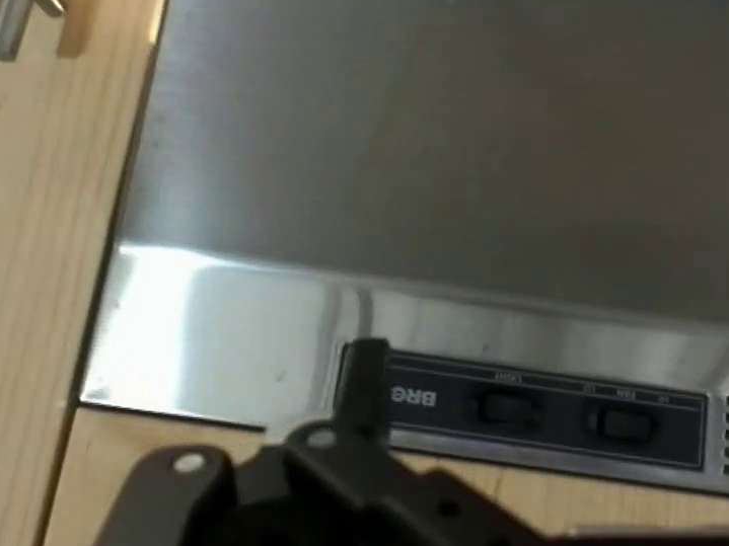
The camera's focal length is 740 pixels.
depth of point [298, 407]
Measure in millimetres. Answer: Around 291 mm.
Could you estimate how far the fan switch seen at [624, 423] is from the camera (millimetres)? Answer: The camera is 277 mm from the fan switch seen at [624, 423].
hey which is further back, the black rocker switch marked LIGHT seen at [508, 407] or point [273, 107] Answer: It's the black rocker switch marked LIGHT seen at [508, 407].
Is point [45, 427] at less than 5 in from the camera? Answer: no
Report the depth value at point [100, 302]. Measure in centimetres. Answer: Around 31.2 cm.
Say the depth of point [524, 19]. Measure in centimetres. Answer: Its depth is about 18.8 cm.
